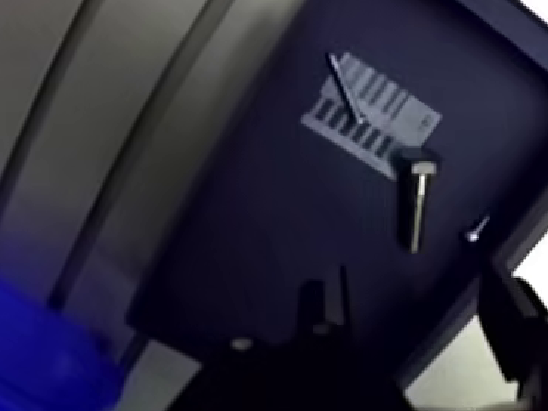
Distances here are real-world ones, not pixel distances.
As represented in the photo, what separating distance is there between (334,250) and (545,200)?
3.90 inches

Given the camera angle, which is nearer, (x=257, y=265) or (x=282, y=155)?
(x=282, y=155)

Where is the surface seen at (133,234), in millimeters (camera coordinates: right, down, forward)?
(-68, 14, 269)

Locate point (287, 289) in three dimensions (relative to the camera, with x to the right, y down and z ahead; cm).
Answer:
(0.6, 4.0, 27.1)

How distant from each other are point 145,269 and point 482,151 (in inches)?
6.68

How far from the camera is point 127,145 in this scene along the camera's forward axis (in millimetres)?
256

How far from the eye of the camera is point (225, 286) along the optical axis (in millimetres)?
271

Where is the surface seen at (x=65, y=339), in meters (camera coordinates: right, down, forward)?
(-0.110, 0.069, 0.278)

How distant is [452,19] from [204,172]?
0.122 meters

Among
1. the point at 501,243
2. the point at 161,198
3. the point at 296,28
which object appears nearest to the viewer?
the point at 296,28

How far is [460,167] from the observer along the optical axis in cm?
24.2

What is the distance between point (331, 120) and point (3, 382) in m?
0.188

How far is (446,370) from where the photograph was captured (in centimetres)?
28.0

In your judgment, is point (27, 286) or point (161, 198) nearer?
point (161, 198)

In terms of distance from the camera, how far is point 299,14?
0.681 ft

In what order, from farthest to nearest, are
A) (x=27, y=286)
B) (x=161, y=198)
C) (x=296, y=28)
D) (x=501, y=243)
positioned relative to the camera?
(x=27, y=286), (x=161, y=198), (x=501, y=243), (x=296, y=28)

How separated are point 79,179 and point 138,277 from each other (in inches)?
2.25

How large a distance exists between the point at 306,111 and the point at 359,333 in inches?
4.49

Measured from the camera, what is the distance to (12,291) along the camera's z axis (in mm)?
280

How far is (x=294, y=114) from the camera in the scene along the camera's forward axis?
0.238 metres

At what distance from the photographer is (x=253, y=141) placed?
24.3 centimetres

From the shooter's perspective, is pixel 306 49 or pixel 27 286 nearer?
pixel 306 49

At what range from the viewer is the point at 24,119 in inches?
9.82
